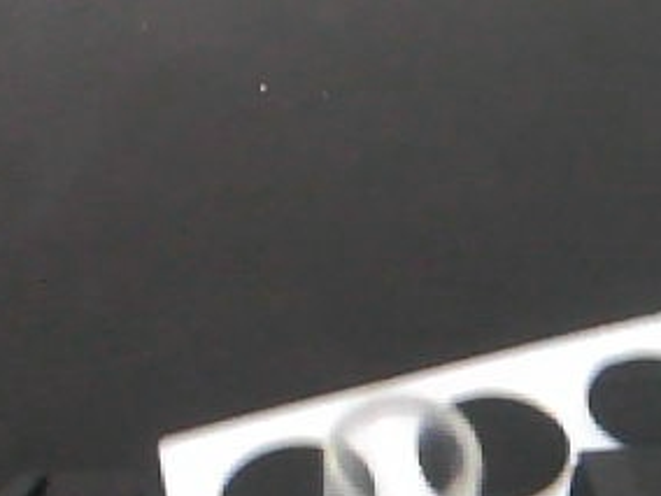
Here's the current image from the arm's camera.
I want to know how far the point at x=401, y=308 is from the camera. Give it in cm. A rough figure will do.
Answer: 35 centimeters
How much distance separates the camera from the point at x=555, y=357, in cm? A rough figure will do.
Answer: 20 centimeters
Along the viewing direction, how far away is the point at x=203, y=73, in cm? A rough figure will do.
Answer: 47 centimeters
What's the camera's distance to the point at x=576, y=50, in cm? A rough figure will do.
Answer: 47 centimeters
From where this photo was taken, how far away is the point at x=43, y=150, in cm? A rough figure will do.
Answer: 43 centimeters
